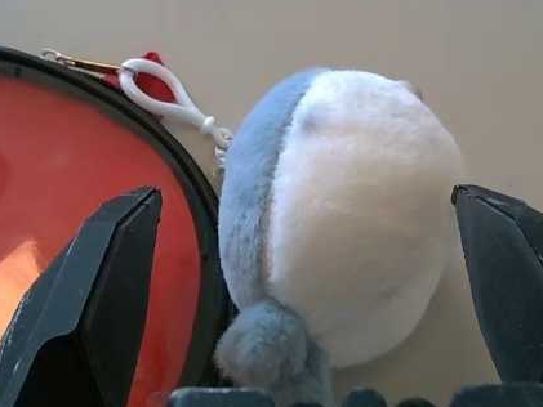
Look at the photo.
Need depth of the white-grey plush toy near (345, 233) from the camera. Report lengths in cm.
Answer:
I'd estimate 12.7 centimetres.
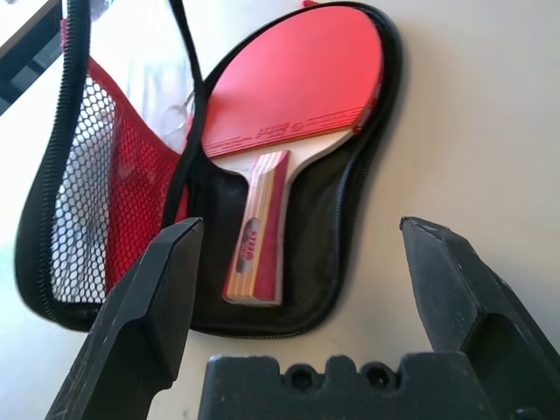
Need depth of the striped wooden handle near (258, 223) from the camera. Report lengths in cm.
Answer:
I'd estimate 19.1 centimetres.
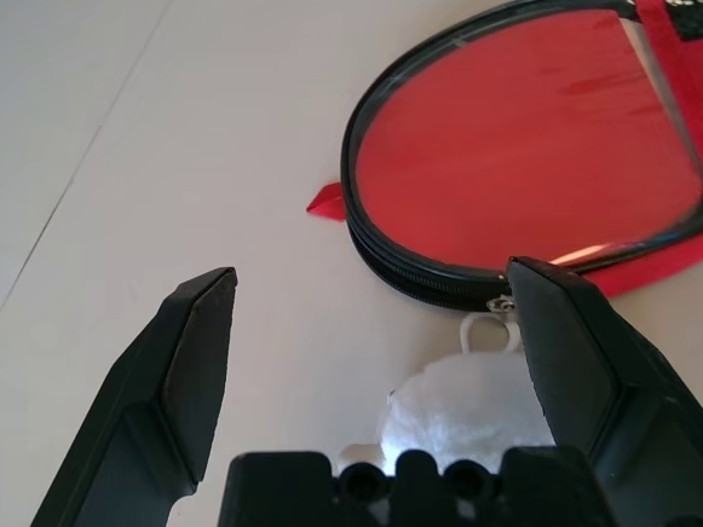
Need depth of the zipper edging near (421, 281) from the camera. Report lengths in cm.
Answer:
I'd estimate 22.9 centimetres.
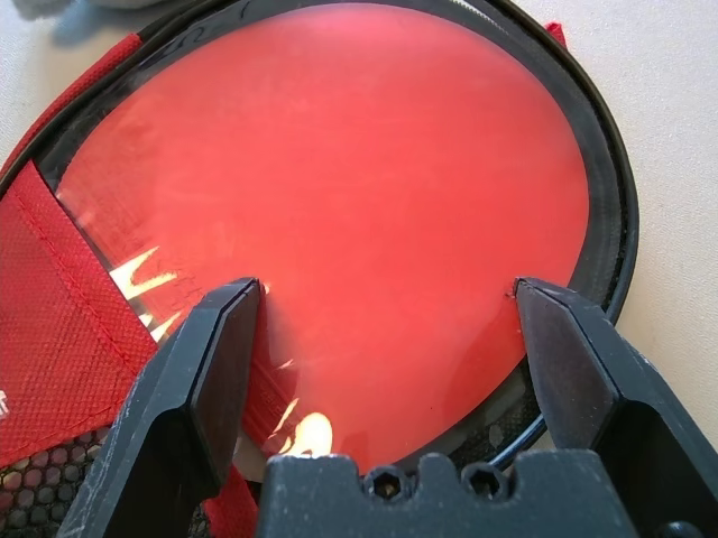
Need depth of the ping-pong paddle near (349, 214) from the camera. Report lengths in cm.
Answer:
I'd estimate 14.1 centimetres.
